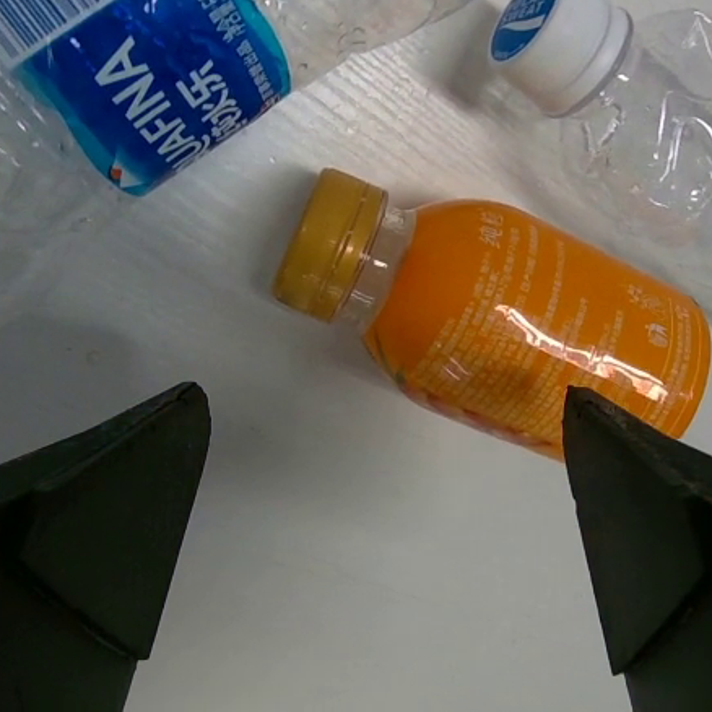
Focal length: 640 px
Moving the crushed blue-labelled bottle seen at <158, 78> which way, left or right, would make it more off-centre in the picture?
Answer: Left.
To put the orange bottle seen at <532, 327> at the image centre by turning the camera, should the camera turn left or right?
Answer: Right.
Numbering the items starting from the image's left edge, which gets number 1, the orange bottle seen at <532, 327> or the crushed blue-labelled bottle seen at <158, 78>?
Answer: The crushed blue-labelled bottle.
